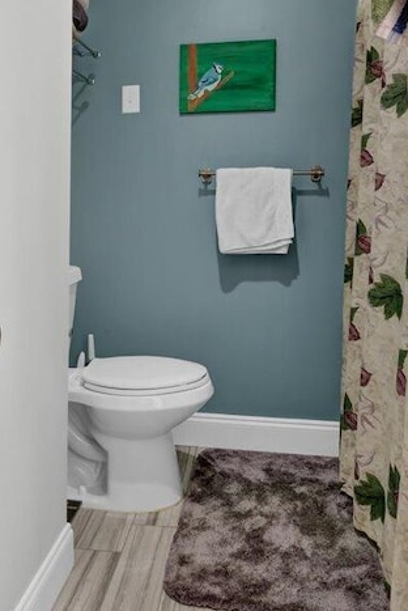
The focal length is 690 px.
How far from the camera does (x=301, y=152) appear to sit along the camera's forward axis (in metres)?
2.68

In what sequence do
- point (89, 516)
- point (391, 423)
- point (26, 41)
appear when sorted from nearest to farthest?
point (26, 41)
point (391, 423)
point (89, 516)

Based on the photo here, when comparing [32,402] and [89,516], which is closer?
[32,402]

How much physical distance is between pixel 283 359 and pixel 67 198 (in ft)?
4.15

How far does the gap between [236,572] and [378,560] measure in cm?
40

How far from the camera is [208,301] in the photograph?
2809mm

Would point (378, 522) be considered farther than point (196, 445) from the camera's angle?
No

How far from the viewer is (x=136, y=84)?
2696 millimetres

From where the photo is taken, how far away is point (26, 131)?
59.6 inches

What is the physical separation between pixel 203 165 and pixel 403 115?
1019 millimetres

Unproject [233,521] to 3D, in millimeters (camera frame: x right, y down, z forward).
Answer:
(83, 639, 2260)

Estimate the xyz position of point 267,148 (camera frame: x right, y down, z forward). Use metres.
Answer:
(0.25, -0.62, 2.69)

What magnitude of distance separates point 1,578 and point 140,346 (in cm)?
142

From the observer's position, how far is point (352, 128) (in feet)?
7.79

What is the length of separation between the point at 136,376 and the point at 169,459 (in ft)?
1.00

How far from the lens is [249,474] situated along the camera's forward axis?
2.62 m

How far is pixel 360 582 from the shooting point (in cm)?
197

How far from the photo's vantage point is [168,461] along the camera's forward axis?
7.77ft

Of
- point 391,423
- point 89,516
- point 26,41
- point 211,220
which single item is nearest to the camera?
point 26,41

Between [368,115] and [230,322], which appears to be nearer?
[368,115]

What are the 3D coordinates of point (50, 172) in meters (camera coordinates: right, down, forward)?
(-0.39, -0.34, 1.70)

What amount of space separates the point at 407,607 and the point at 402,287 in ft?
2.53

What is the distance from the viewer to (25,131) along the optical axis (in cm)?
150
